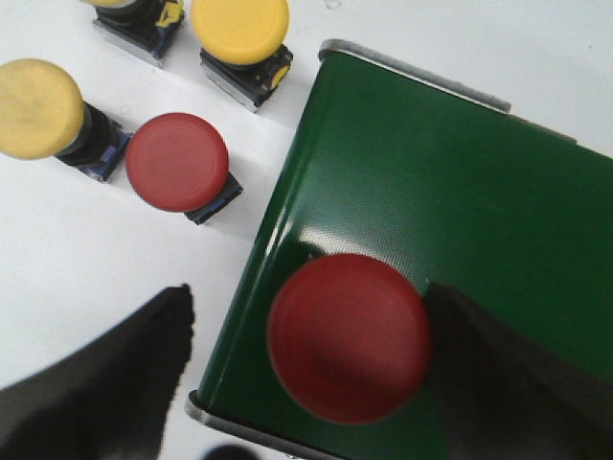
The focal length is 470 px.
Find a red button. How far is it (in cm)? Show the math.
Pixel: (350, 337)
Edges: (348, 254), (348, 425)
Size in the image = 425 − 254 = 171 px
Real size ≈ 3.8 cm
Depth = focal length × real size ÷ size in the image = 470 × 3.8 ÷ 171 = 10.4 cm
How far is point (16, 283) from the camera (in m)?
0.241
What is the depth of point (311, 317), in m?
0.104
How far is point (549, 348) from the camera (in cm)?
19.2
